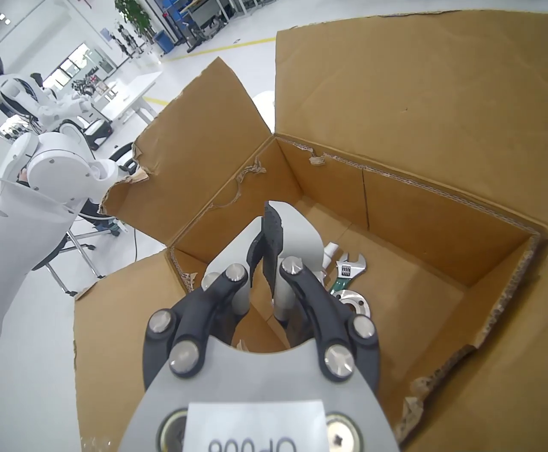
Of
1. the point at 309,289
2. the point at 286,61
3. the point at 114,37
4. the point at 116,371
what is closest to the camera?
the point at 309,289

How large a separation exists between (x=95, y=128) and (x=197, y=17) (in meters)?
2.850

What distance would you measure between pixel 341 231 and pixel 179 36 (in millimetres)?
5939

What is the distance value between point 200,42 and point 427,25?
213.77 inches

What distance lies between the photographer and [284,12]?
2.916m

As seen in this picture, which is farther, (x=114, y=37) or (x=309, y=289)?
(x=114, y=37)

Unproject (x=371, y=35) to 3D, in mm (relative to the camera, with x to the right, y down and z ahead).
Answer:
(86, -149, 159)

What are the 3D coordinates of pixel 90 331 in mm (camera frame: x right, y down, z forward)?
(-179, 117, 195)

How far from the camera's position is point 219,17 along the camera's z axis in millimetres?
3869

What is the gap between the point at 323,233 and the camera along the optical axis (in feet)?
1.178

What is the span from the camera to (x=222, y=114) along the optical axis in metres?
0.253

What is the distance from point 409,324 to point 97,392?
1.086ft

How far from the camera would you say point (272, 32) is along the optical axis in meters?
2.701

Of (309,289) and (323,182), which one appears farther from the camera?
(323,182)

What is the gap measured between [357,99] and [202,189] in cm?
20.7

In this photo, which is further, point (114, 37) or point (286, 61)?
point (114, 37)

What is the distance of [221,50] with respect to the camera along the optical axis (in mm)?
3301

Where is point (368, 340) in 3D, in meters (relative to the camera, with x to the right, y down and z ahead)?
(0.032, 0.040, 0.063)

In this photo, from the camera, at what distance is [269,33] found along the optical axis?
2.731 meters

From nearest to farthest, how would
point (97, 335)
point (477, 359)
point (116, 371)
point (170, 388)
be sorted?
1. point (170, 388)
2. point (477, 359)
3. point (116, 371)
4. point (97, 335)

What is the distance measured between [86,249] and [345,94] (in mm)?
2750

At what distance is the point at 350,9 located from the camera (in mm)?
2038

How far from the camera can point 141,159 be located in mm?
234
